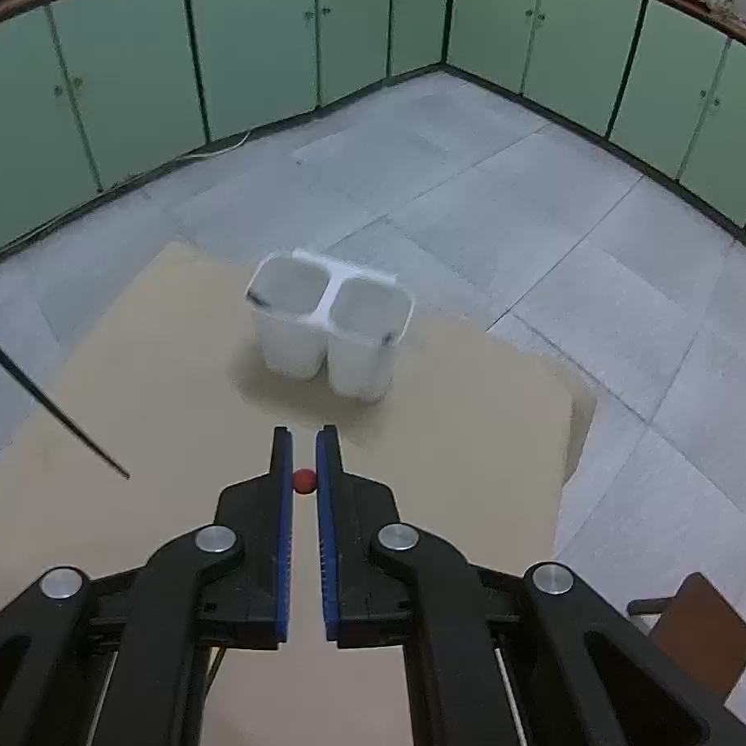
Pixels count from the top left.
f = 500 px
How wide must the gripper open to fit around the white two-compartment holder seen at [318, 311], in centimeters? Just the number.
14.4
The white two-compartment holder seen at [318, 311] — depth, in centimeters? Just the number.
45.1
